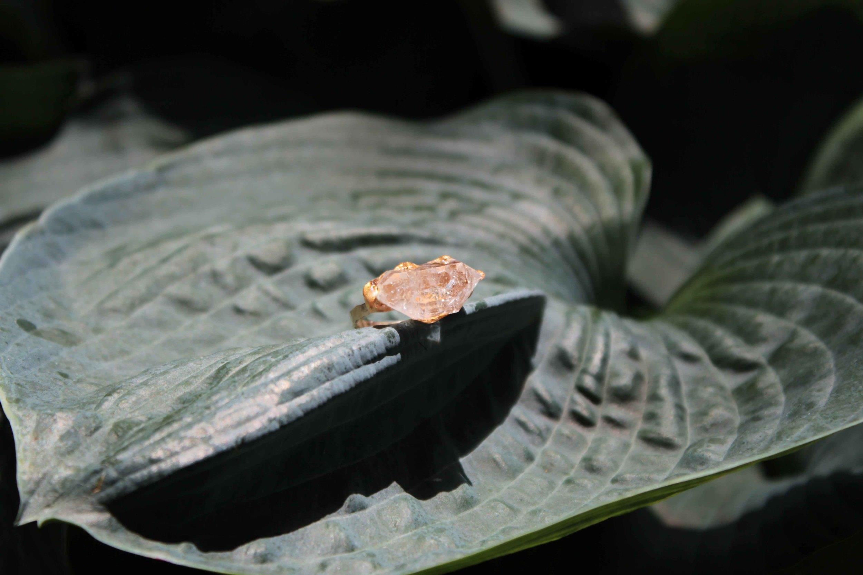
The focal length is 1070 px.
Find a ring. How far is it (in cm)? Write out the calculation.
Location: (418, 291)
Opposite edges: (350, 310), (483, 274)
Span in pixels = √((483 − 350)² + (310 − 274)²) = 138 px
Real span ≈ 2.6 cm
Depth = focal length × real span ÷ span in pixels = 1070 × 2.6 ÷ 138 = 20.2 cm
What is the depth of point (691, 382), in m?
0.232
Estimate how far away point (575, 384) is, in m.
0.229
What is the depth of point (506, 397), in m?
0.223
